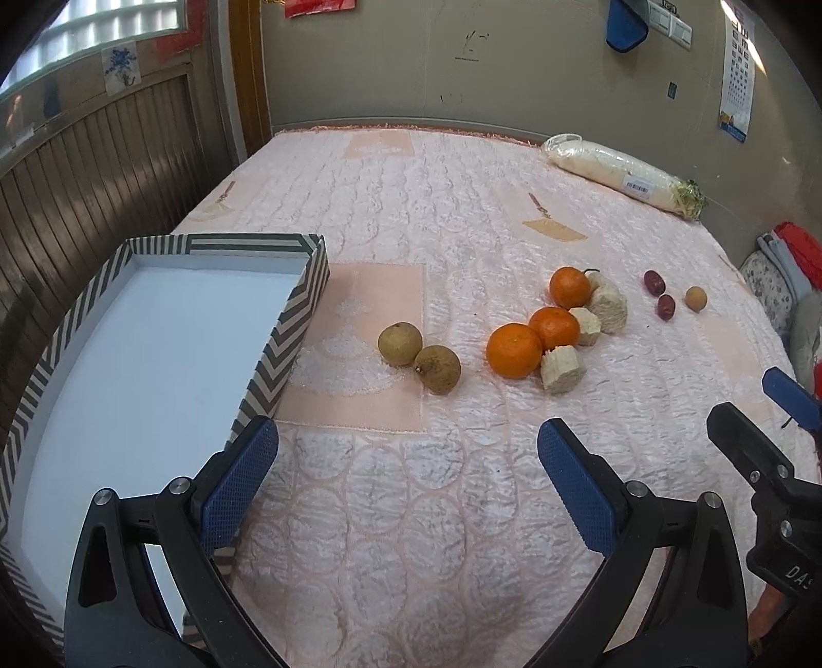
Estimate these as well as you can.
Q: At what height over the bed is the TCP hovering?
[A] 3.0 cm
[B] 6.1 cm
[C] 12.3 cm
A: A
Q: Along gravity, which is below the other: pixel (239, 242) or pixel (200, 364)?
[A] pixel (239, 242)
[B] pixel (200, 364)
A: B
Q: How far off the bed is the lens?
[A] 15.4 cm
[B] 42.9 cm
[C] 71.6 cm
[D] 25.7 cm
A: A
